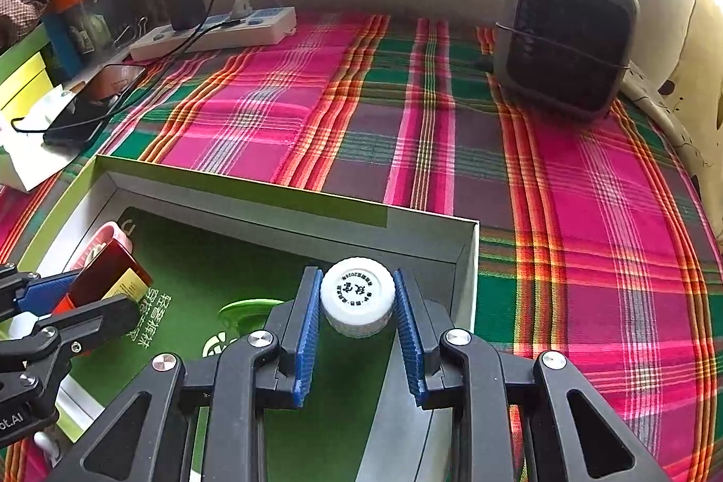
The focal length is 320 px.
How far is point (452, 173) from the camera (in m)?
0.19
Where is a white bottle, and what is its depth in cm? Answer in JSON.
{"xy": [358, 301], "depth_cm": 10.8}
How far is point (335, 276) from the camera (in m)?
0.11
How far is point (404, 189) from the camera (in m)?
0.18
